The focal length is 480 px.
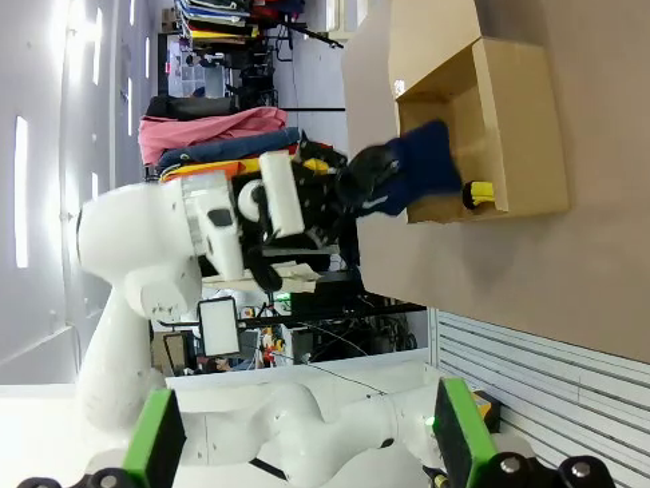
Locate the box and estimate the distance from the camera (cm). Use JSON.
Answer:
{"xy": [500, 125], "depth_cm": 44.0}

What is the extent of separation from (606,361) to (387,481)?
5.008ft

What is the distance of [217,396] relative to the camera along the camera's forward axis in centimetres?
188.3

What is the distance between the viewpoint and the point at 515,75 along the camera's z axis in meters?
0.45

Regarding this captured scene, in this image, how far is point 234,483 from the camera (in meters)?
1.69

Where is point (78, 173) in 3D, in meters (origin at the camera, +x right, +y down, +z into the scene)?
(-2.455, -0.721, 4.364)

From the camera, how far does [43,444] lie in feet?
5.50

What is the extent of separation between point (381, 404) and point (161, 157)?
1.60 meters

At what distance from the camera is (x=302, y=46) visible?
16.180ft

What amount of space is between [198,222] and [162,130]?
1789mm

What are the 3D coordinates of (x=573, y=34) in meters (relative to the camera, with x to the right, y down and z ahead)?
(0.252, -0.212, 0.413)

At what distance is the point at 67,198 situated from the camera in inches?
158.37

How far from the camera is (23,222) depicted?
2980 millimetres

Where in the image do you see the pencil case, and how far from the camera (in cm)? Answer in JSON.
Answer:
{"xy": [420, 170], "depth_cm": 55.8}

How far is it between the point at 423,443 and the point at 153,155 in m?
1.74

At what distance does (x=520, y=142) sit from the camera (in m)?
0.45

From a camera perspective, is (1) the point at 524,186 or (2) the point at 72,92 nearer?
(1) the point at 524,186

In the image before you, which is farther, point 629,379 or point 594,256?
point 629,379

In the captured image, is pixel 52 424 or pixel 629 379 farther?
pixel 52 424
